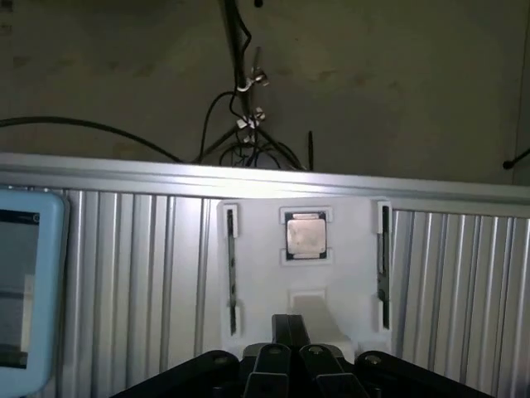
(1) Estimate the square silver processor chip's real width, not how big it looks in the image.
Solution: roughly 4 centimeters
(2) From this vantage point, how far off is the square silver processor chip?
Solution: roughly 36 centimeters
